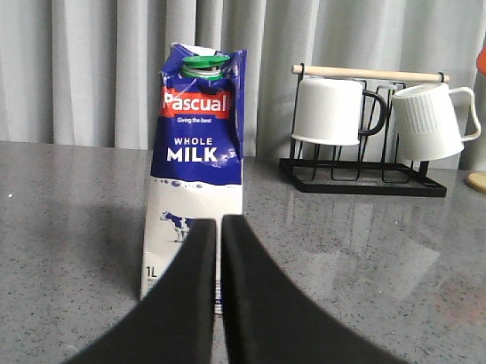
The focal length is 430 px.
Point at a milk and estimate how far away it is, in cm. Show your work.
Location: (196, 168)
Endpoints: (150, 173), (241, 183)
Apparent size = √((241 - 150)² + (183 - 173)²) = 92 px
True size ≈ 6.6 cm
Depth = focal length · true size / apparent size = 430 · 6.6 / 92 = 30.8 cm
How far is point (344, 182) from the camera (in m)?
0.67
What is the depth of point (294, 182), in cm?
65.2
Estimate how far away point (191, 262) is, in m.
0.09
